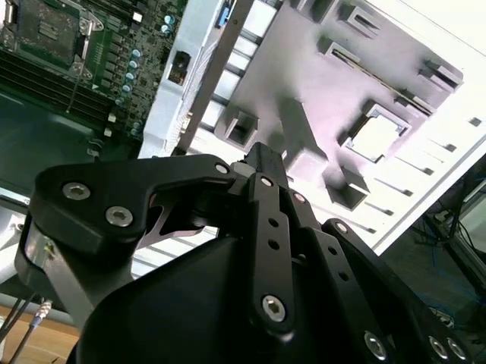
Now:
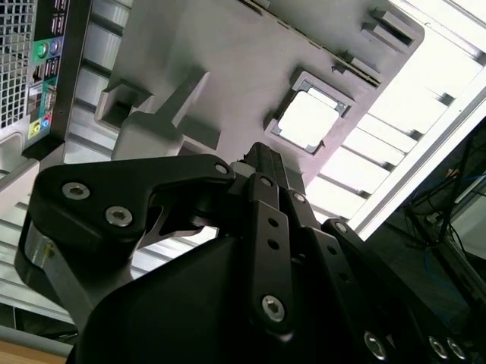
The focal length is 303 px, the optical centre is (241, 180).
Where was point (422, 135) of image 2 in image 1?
[455, 148]
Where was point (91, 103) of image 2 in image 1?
[210, 125]
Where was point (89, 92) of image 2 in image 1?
[210, 116]
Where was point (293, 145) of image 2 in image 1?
[361, 156]
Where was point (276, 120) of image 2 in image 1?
[351, 138]
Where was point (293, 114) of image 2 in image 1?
[364, 133]
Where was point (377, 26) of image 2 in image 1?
[433, 75]
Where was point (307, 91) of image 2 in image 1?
[376, 117]
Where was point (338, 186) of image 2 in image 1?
[388, 187]
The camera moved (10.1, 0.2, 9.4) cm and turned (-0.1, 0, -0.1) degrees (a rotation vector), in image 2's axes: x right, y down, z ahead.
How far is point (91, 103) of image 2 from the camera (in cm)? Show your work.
Same point in image 1: (210, 125)
Lens distortion: small
Corrected for the turn = (210, 125) rotated by (0.1, 0, 0.1) degrees = (210, 124)
Disparity in x = 210 − 91 = 119 px
Pixels from centre = 210 − 241 = -31 px
Depth = (focal length × move right − pixels from centre × move ahead) / disparity = (303 × 10.1 − (-31) × 9.4) / 119 = (3060.3 − (-291.4)) / 119 = 3351.7 / 119 = 28.2 cm
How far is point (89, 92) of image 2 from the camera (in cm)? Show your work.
Same point in image 1: (210, 116)
Lens distortion: small
Corrected for the turn = (210, 116) rotated by (0.1, 0, 0.1) degrees = (210, 115)
Disparity in x = 210 − 89 = 121 px
Pixels from centre = 210 − 241 = -31 px
Depth = (focal length × move right − pixels from centre × move ahead) / disparity = (303 × 10.1 − (-31) × 9.4) / 121 = (3060.3 − (-291.4)) / 121 = 3351.7 / 121 = 27.7 cm
